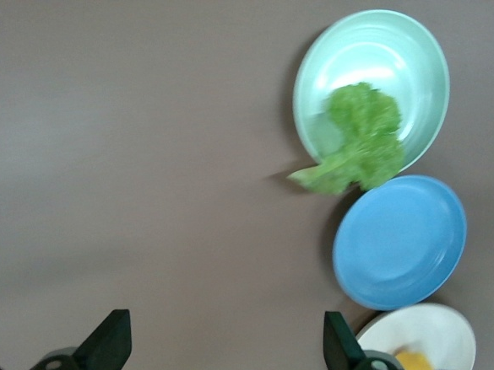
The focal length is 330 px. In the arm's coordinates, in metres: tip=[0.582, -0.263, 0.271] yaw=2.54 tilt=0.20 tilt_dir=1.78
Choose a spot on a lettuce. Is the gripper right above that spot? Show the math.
Lettuce: pixel (358, 143)
Spot straight below the gripper: (209, 209)
Error right in the image ≈ 0.187 m
Error up in the image ≈ 0.081 m
Image right, in the arm's axes = (cos(yaw), sin(yaw)) = (cos(2.54), sin(2.54)) = (-0.824, 0.566)
Image up, in the arm's axes = (-sin(yaw), cos(yaw)) = (-0.566, -0.824)
Move = error right · image right + error up · image up = 0.187 · (-0.824, 0.566) + 0.081 · (-0.566, -0.824) = (-0.200, 0.039) m
Goal = tip + move = (0.582, -0.263) + (-0.200, 0.039) = (0.382, -0.224) m
Distance to move = √((-0.200)² + 0.039²) = 0.204 m
Lined up (within 0.02 m)? 0.204 ≥ 0.02, so no
